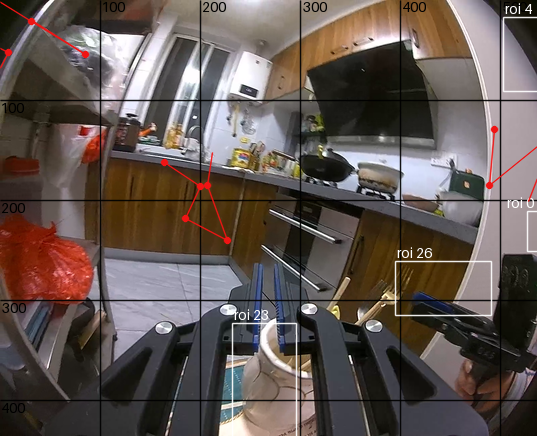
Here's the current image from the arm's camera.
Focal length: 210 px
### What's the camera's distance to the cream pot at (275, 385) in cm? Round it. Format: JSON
{"answer_cm": 13}

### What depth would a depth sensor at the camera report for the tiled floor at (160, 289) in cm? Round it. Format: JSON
{"answer_cm": 112}

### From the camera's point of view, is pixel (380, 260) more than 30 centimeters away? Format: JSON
{"answer": true}

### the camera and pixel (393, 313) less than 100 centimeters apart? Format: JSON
{"answer": true}

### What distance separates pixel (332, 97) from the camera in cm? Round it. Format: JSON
{"answer_cm": 123}

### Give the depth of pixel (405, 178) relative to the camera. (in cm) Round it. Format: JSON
{"answer_cm": 102}

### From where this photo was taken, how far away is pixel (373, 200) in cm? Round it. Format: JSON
{"answer_cm": 61}

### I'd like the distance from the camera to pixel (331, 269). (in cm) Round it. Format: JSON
{"answer_cm": 78}

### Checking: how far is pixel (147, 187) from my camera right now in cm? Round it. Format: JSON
{"answer_cm": 123}

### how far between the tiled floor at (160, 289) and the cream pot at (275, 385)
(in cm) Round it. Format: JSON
{"answer_cm": 123}

